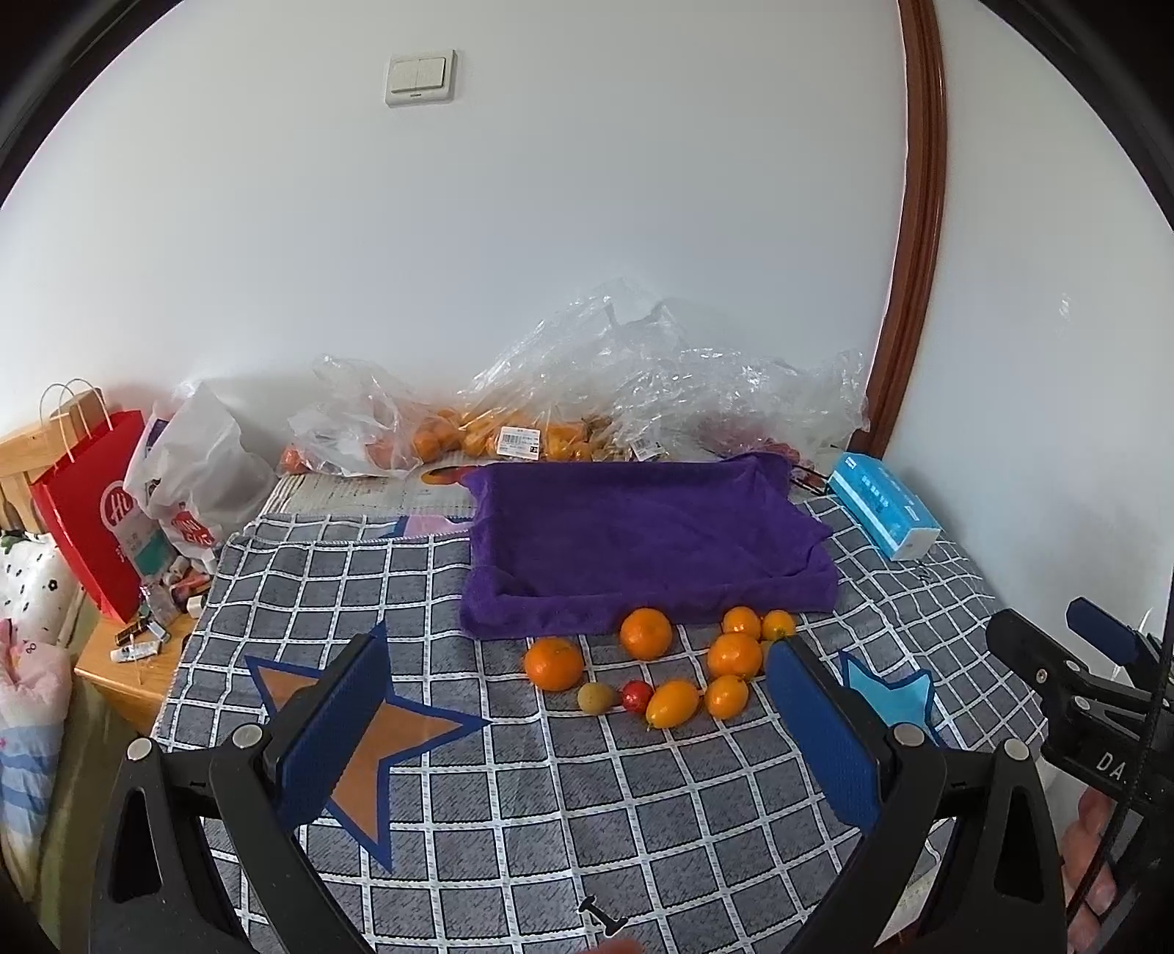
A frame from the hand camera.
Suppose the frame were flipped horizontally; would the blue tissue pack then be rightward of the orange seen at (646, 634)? no
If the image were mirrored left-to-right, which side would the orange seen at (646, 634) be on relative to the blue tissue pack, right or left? right
